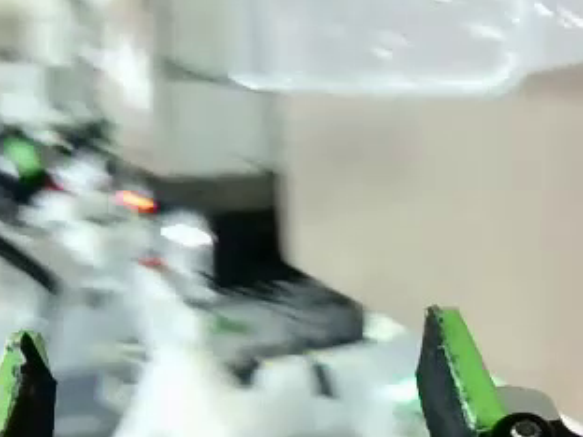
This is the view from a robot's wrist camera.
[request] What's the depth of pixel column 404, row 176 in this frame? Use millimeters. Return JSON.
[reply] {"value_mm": 740}
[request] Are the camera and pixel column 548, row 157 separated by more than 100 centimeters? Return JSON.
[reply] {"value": false}
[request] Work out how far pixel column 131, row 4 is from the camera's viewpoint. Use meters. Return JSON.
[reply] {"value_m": 2.012}
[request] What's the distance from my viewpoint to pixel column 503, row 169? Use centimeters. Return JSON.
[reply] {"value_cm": 59.1}
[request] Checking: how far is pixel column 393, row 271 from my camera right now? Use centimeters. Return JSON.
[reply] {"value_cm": 78.3}
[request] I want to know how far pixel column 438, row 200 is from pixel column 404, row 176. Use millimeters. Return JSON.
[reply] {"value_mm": 65}
